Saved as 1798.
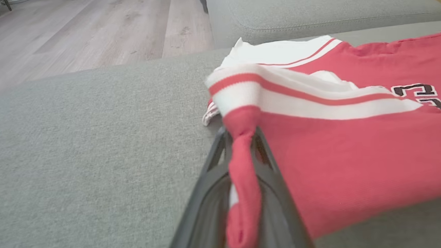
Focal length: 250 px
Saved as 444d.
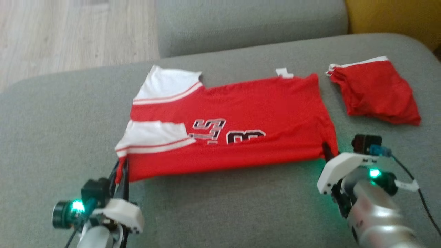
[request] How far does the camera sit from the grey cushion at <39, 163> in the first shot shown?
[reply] About 21.6 cm from the camera.
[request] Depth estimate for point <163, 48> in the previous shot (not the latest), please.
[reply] I'd estimate 129.7 cm.
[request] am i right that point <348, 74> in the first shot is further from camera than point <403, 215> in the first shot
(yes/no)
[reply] yes
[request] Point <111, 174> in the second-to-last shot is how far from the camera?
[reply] Around 19.5 cm.
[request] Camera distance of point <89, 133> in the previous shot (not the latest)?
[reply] Its depth is about 23.6 cm.
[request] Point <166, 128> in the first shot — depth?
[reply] It's about 22.6 cm away.
